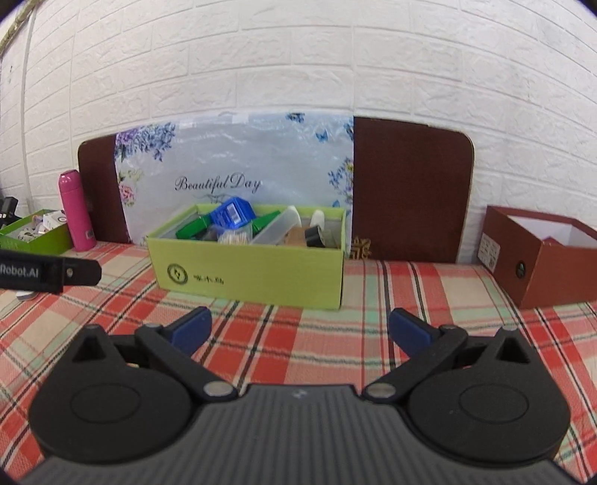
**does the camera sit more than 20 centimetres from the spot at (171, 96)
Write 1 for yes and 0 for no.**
1

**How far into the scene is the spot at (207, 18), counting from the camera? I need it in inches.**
The spot at (207, 18) sits about 14.7 inches away.

